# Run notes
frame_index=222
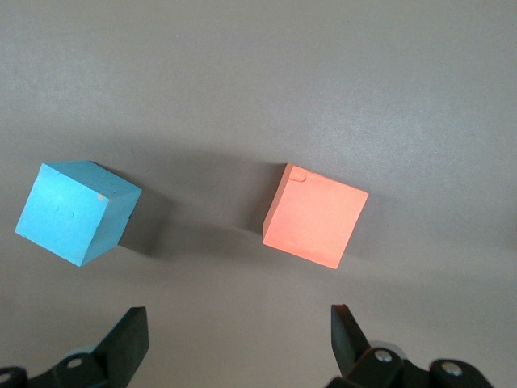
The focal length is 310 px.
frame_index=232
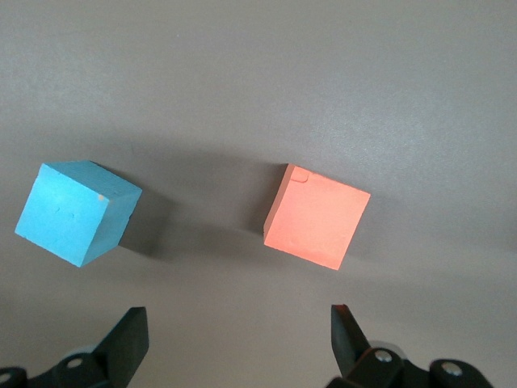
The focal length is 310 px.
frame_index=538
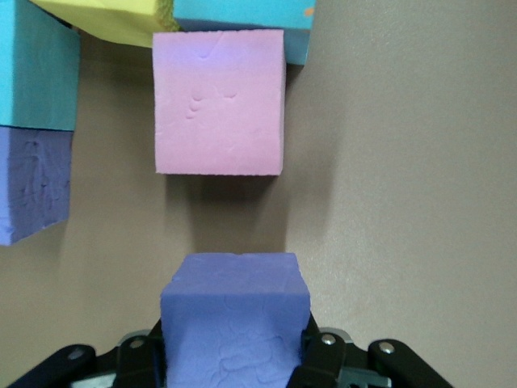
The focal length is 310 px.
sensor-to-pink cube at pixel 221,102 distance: 138 mm
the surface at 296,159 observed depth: 200 mm
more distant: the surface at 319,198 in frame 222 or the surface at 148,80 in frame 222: the surface at 148,80 in frame 222
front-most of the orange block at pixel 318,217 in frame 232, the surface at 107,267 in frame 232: the orange block at pixel 318,217 in frame 232
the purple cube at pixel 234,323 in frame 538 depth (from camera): 119 mm
